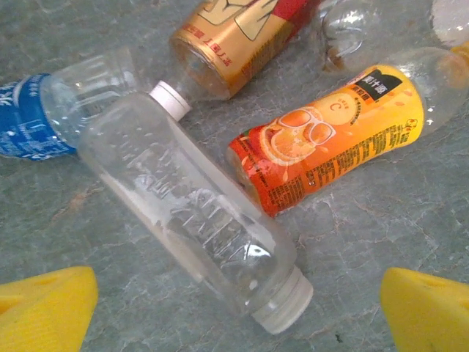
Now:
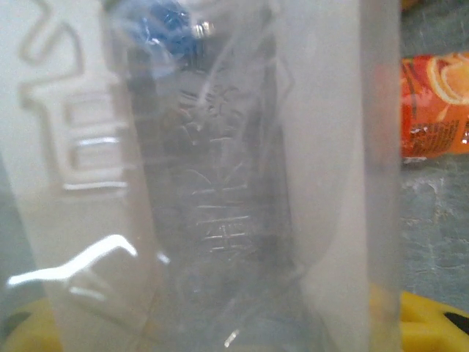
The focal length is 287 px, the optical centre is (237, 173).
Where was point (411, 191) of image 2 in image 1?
[311, 211]
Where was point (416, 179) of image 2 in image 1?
[312, 200]
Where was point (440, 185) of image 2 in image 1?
[331, 199]
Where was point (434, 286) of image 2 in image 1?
[352, 286]
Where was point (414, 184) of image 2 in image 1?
[312, 205]
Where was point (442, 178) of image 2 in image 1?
[331, 193]
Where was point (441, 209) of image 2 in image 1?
[338, 219]
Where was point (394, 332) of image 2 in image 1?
on the gripper
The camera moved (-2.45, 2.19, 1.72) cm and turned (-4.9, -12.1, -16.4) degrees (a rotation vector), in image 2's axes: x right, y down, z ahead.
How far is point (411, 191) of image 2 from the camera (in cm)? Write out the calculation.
In image 1: (311, 211)
Lens distortion: small
Corrected for the turn = (311, 211) rotated by (4.9, 12.1, 16.4) degrees = (367, 218)
Shift in x = 367 - 411 = -44 px
Pixels from centre = 367 - 237 = 130 px
Depth = (focal length × move right - pixels from centre × move ahead) / shift = (287 × (-2.45) - 130 × 1.72) / (-44) = (-703.15 - 223.6) / (-44) = -926.75 / (-44) = 21.1 cm
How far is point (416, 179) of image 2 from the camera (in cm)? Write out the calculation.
In image 1: (312, 200)
Lens distortion: small
Corrected for the turn = (312, 200) rotated by (4.9, 12.1, 16.4) degrees = (372, 207)
Shift in x = 372 - 416 = -44 px
Pixels from centre = 372 - 237 = 135 px
Depth = (focal length × move right - pixels from centre × move ahead) / shift = (287 × (-2.45) - 135 × 1.72) / (-44) = (-703.15 - 232.2) / (-44) = -935.35 / (-44) = 21.3 cm
